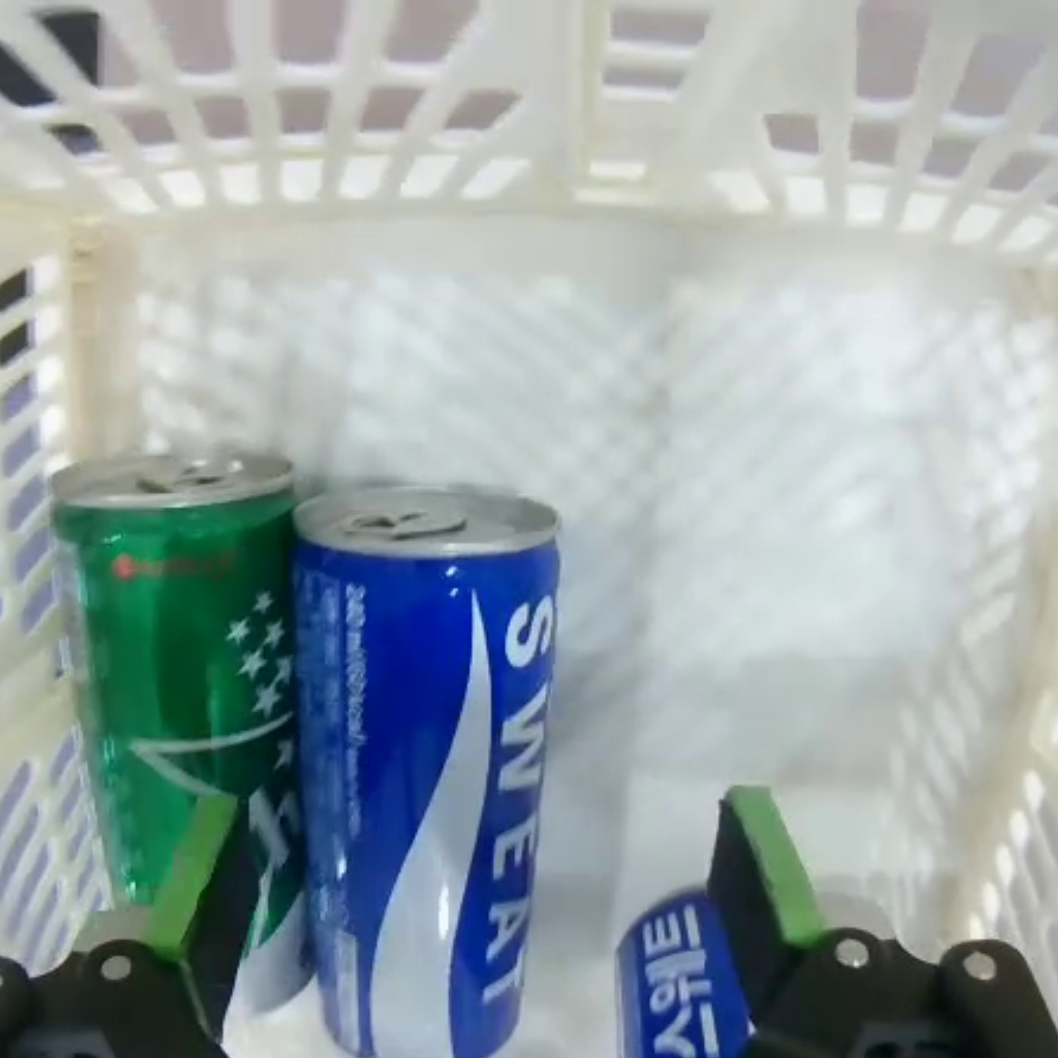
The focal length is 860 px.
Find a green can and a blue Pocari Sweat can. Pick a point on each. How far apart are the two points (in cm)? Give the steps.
Green can: at (171, 539), depth ≈ 14.2 cm
Blue Pocari Sweat can: at (425, 582), depth ≈ 13.7 cm
Difference in the image plane ≈ 4.4 cm
Depth difference = 14.2 - 13.7 = 0.5 cm
Straight-line distance = sqrt(difference in the image plane^2 + depth difference^2) = sqrt(4.4^2 + 0.5^2) = 4.4 cm
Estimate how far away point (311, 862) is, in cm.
16.7
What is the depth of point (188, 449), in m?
0.192
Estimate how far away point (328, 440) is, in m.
0.187
